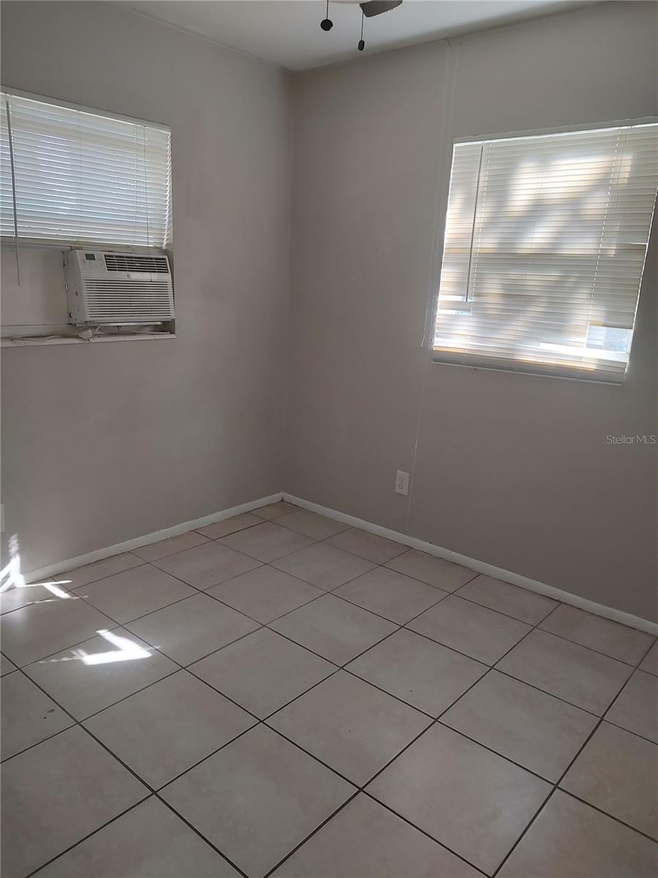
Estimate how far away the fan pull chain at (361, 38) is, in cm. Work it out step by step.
Endpoints: (363, 13), (360, 52)
Real size ≈ 9.4 cm
Size in pixels = √((363 - 360)² + (52 - 13)²) = 39 px
Focal length ≈ 610 px
Distance = focal length × real size / size in pixels = 610 × 9.4 / 39 = 147.0 cm
